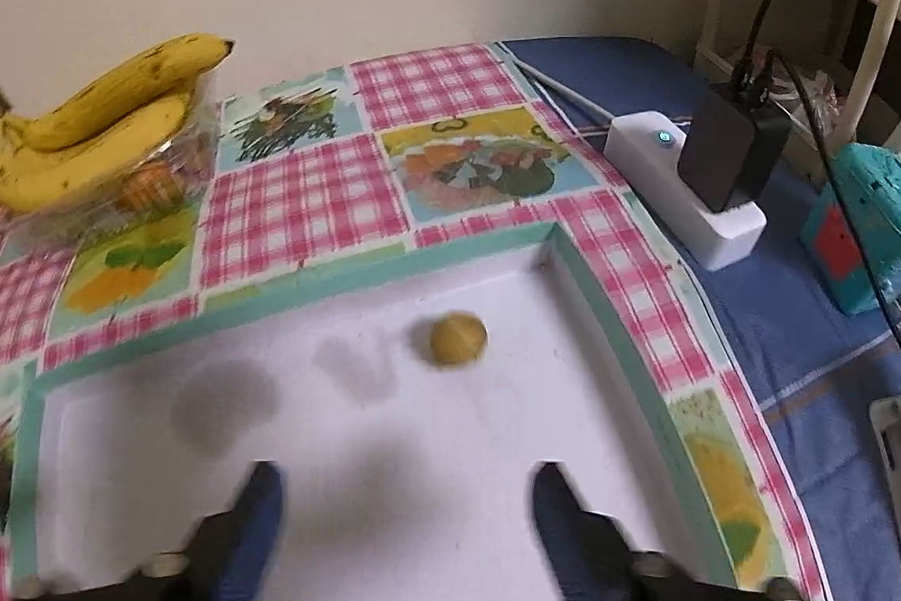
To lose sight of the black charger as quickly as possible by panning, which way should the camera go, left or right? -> Left.
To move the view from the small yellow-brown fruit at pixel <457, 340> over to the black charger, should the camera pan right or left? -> Right.
